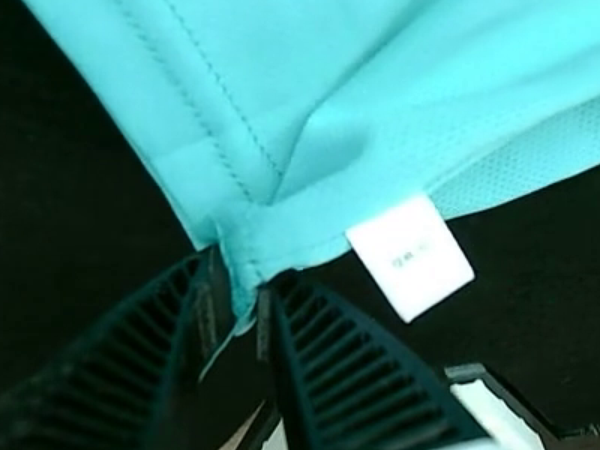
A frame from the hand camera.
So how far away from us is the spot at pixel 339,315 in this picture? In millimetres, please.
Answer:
113 mm
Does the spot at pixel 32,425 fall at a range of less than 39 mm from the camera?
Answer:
No
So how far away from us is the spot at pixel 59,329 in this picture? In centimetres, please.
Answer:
19 cm
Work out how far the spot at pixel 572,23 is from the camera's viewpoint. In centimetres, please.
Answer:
14 cm
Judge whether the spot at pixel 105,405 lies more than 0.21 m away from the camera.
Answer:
No
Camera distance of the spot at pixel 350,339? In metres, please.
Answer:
0.11 m
